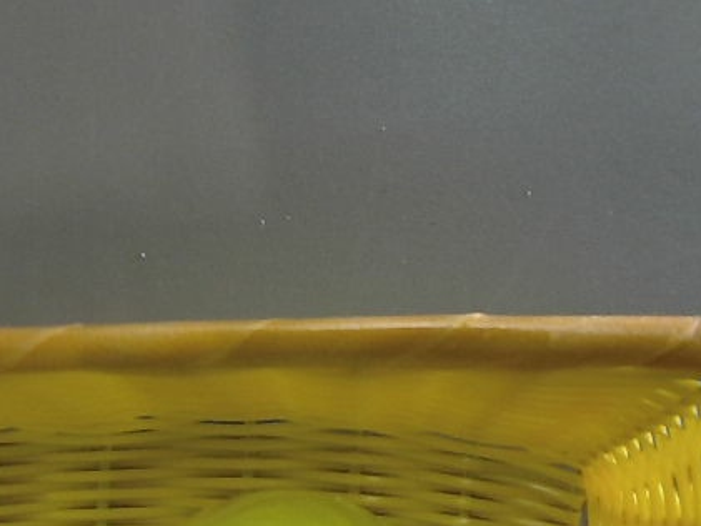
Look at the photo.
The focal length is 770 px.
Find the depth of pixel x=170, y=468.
8.9 in
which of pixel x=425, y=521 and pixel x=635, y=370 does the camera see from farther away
pixel x=425, y=521
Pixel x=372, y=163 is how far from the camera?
9.2 in
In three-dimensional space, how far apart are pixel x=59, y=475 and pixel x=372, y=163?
5.1 in
